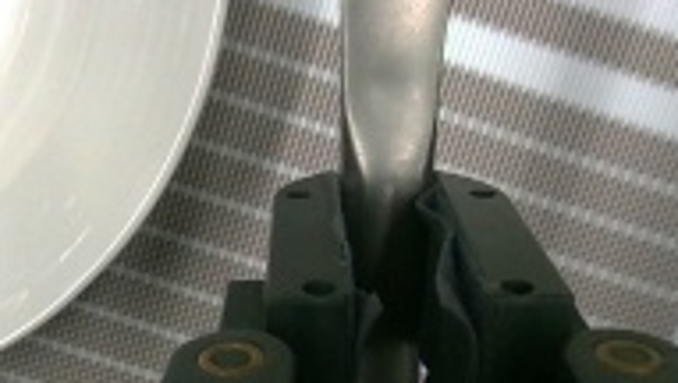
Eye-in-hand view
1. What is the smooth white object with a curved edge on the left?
It is a plate.
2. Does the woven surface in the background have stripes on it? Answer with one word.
Yes
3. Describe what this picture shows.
A black gripper holds a shiny metal utensil above a striped woven placemat, with part of a white plate on the left.
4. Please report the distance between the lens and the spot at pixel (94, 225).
17.0 centimetres
